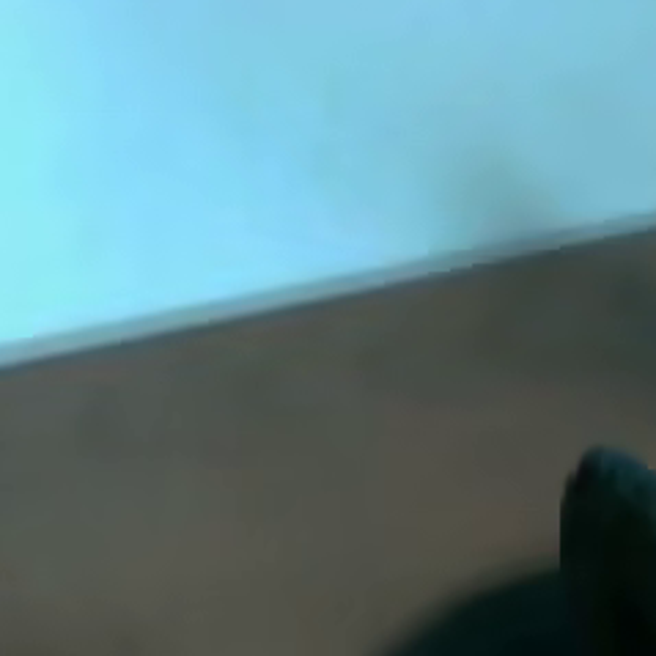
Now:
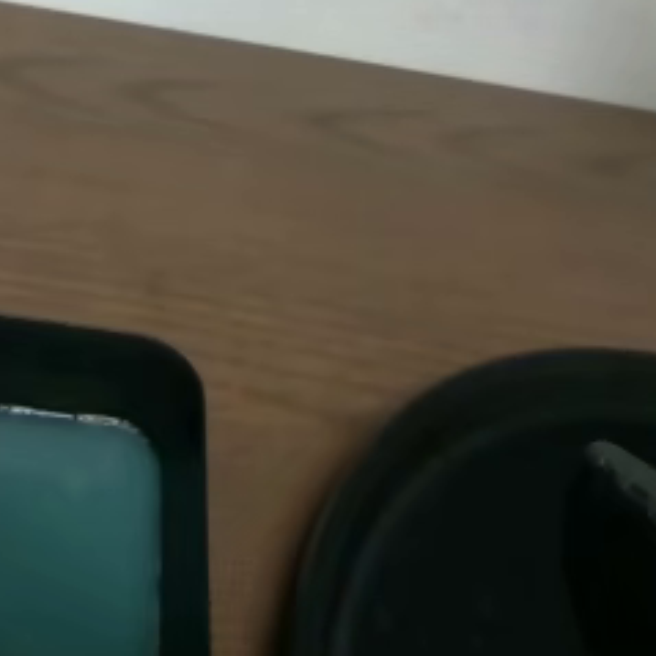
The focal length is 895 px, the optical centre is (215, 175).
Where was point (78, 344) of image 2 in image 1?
out of view
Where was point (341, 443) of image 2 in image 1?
out of view
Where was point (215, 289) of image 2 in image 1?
[188, 623]
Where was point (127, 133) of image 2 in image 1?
[84, 472]
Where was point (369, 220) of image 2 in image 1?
[301, 490]
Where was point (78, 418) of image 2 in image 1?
out of view
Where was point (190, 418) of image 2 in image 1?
out of view
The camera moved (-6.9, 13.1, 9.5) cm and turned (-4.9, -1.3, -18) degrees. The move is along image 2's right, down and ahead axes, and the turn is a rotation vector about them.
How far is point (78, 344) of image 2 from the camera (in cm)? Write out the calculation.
Same point in image 1: out of view, so can't triangulate
Depth by eye ≈ 29.1 cm
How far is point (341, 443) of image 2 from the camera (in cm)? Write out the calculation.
Same point in image 1: out of view, so can't triangulate
Depth by eye ≈ 33.0 cm
